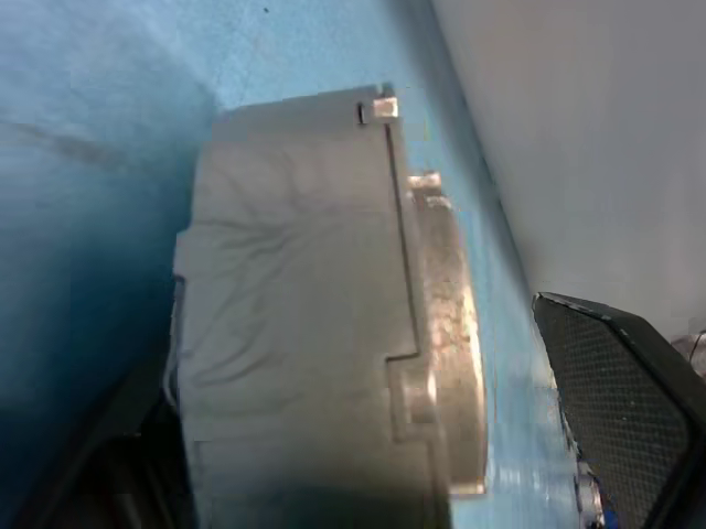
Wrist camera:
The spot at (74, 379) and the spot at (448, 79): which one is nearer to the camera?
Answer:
the spot at (74, 379)
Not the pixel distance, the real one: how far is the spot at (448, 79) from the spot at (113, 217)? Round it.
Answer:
approximately 30 cm
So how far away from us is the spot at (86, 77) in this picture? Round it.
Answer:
approximately 8 cm
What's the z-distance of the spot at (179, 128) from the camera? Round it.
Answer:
approximately 10 cm
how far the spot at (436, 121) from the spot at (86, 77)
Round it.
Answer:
approximately 24 cm
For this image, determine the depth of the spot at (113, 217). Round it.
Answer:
approximately 8 cm
